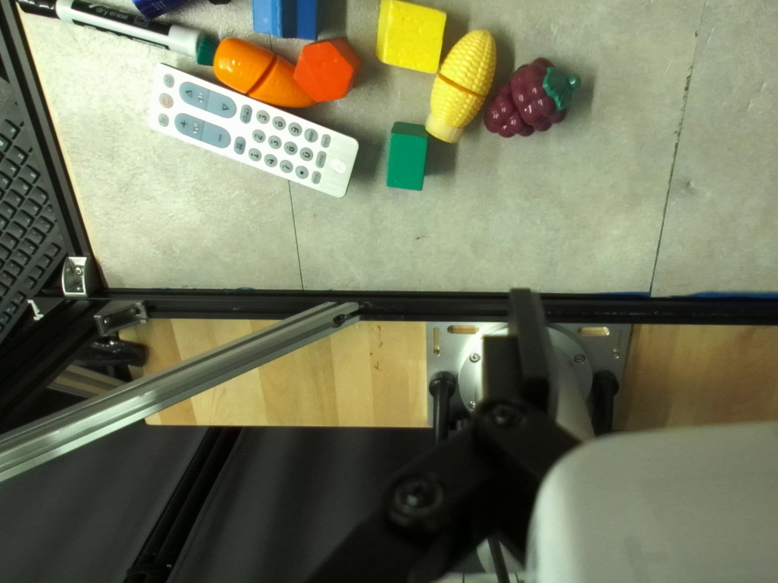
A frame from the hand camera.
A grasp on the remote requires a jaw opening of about forty-six millimetres.
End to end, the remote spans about one hundred forty-nine millimetres.
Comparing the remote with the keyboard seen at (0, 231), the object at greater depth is the keyboard.
